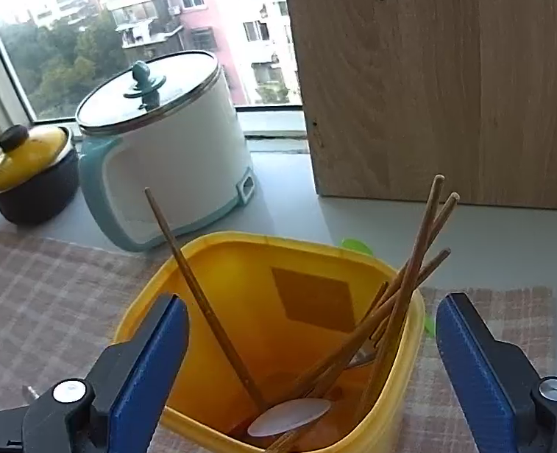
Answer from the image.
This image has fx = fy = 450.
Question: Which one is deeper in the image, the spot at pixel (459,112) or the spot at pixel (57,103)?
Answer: the spot at pixel (57,103)

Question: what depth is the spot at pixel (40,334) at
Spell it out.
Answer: forty-three centimetres

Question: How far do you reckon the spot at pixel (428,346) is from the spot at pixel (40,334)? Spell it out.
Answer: thirty-eight centimetres

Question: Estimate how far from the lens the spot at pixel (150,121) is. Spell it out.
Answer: forty centimetres

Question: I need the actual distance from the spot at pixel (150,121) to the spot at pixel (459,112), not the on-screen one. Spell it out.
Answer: twenty-eight centimetres

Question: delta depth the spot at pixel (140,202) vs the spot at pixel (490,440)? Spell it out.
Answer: thirty-seven centimetres

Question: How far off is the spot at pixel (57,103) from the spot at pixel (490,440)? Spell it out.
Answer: eighty-eight centimetres

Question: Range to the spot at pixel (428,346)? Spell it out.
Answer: thirty-three centimetres

